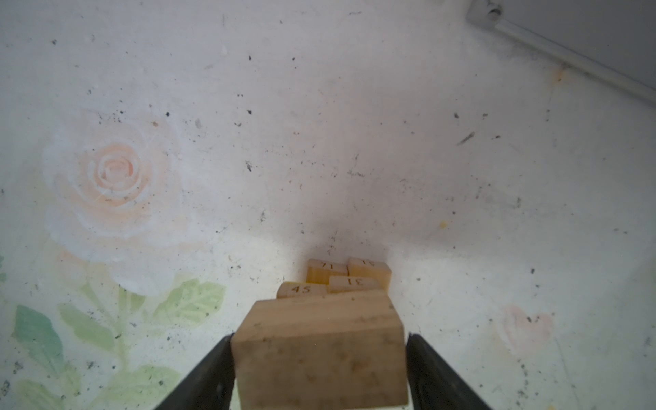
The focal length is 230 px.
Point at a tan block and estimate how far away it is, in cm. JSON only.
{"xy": [363, 268], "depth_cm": 13.5}
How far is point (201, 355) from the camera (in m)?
0.161
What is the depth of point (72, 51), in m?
0.140
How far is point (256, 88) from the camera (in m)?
0.139
